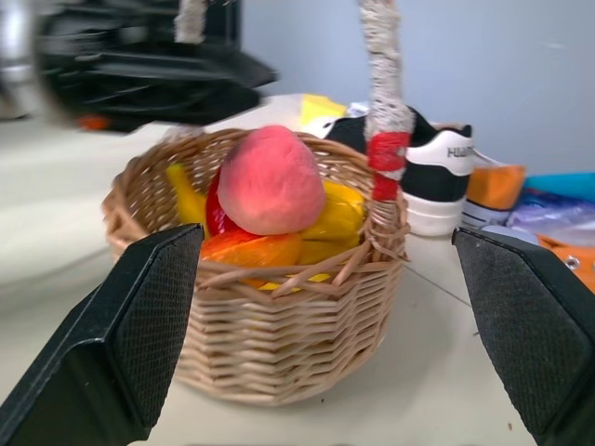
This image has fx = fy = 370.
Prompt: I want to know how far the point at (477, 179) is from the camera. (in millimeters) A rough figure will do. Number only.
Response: 417

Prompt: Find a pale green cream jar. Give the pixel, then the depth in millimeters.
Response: No pale green cream jar in view

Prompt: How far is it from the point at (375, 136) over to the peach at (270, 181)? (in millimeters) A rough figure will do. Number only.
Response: 78

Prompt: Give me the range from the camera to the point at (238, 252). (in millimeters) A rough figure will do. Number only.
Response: 231

